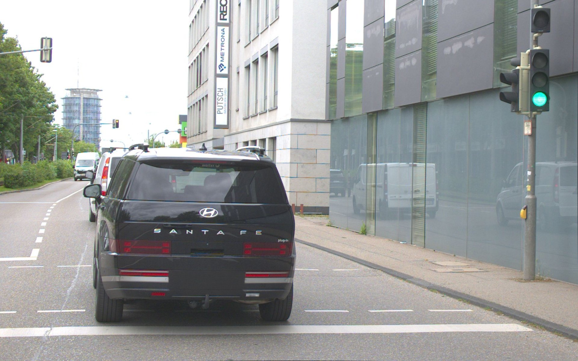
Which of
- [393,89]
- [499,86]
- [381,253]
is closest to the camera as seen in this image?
[499,86]

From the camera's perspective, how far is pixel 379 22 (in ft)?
82.3

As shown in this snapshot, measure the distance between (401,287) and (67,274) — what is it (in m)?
4.80

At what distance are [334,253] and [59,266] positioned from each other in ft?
19.9

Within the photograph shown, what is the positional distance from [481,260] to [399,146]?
5.88m

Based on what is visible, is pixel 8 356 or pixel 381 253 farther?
pixel 381 253

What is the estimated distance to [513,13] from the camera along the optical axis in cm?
1682

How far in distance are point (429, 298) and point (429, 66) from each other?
864cm

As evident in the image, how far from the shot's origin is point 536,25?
15.4m

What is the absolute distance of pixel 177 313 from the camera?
969cm

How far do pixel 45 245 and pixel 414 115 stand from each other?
8.20 meters

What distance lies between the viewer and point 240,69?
54.8 m

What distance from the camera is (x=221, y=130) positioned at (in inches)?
2534

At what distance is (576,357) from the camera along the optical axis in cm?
879

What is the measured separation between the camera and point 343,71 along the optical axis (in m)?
29.6

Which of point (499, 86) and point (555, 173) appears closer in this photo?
point (555, 173)

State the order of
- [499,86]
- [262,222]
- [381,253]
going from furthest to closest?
[381,253], [499,86], [262,222]

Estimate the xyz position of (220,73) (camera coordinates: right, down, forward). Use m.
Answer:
(-4.27, -6.60, 66.35)

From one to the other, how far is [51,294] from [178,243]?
14.4ft

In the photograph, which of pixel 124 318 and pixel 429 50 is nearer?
pixel 124 318

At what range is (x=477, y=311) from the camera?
1202cm

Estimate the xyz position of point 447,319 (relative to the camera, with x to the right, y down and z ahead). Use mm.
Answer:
(1715, 1522, 11039)

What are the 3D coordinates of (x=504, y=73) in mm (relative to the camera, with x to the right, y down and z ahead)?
(3519, -1671, 16730)
